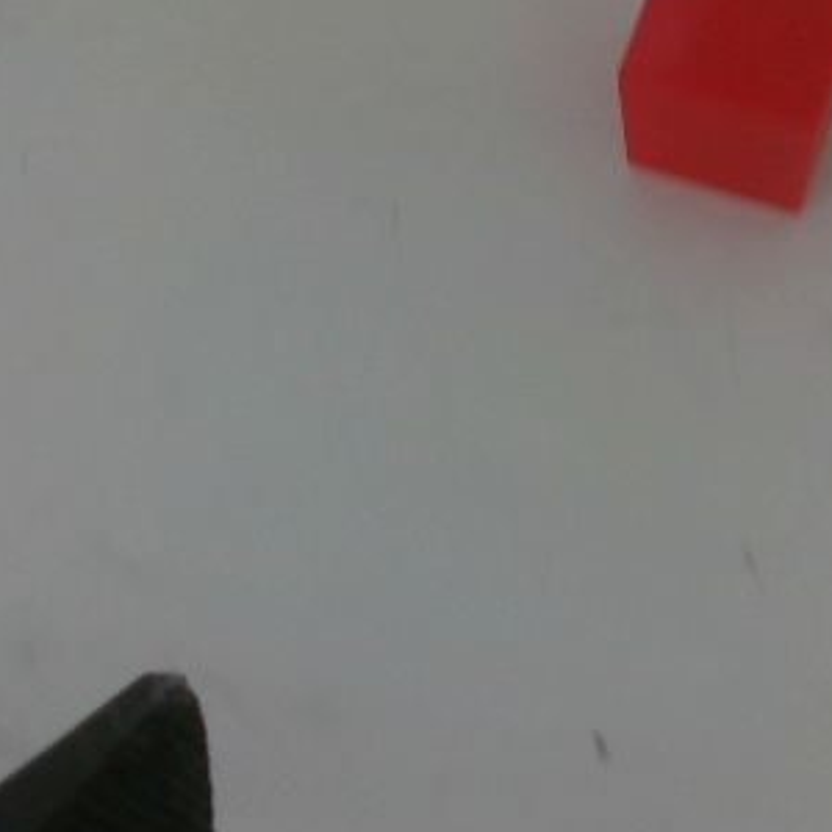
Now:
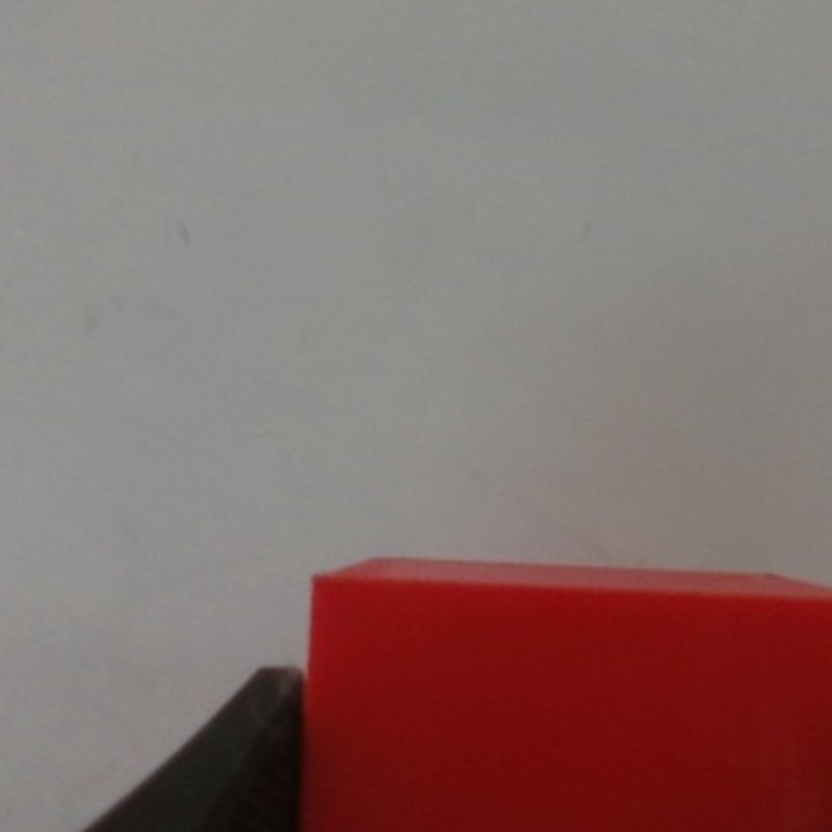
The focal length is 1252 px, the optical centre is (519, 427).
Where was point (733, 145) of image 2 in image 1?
[224, 357]
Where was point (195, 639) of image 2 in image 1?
out of view
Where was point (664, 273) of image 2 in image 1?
[181, 425]
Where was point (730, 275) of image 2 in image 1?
[218, 427]
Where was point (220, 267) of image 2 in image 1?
out of view
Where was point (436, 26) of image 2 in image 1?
[72, 293]
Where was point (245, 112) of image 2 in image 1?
out of view
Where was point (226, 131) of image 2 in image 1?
out of view
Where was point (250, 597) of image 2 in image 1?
out of view
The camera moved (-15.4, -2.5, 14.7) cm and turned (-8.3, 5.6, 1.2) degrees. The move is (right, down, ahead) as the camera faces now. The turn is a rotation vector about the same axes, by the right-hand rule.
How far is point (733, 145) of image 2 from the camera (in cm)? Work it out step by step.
In image 1: (224, 357)
Lens distortion: small
Corrected for the turn = (224, 357) rotated by (8.3, -5.6, -1.2) degrees = (81, 175)
Disparity in x = 81 - 733 = -652 px
Pixels from centre = 81 - 519 = -438 px
Depth = (focal length * move right - pixels from centre * move ahead) / disparity = (1252 * (-15.4) - (-438) * 14.7) / (-652) = (-19280.8 - (-6438.6)) / (-652) = -12842.2 / (-652) = 19.7 cm
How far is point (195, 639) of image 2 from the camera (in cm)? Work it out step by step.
In image 1: out of view, so can't triangulate
Depth by eye ~ 19.6 cm
